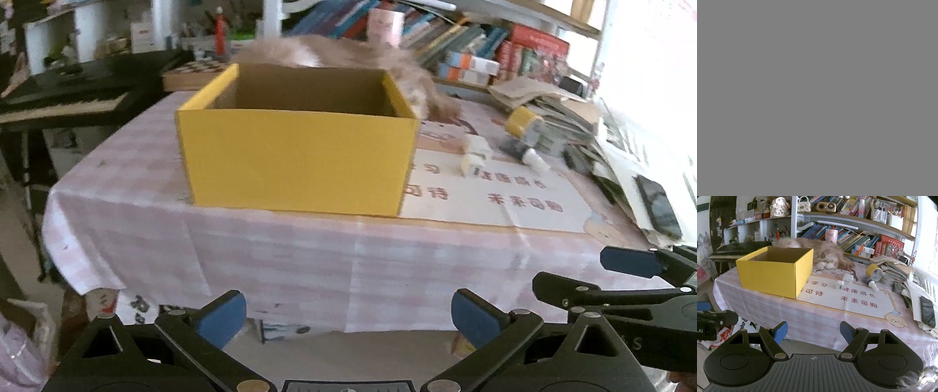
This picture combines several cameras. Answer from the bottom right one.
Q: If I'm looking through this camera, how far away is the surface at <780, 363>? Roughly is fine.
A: The camera is 5 centimeters from the surface at <780, 363>.
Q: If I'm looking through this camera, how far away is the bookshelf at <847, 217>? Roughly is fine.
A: The camera is 62 centimeters from the bookshelf at <847, 217>.
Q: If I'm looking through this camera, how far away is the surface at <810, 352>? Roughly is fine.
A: The camera is 92 centimeters from the surface at <810, 352>.
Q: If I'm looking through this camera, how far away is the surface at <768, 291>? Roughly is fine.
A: The camera is 36 centimeters from the surface at <768, 291>.
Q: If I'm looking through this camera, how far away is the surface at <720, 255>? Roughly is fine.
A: The camera is 83 centimeters from the surface at <720, 255>.
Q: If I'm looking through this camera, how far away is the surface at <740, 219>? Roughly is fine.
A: The camera is 108 centimeters from the surface at <740, 219>.
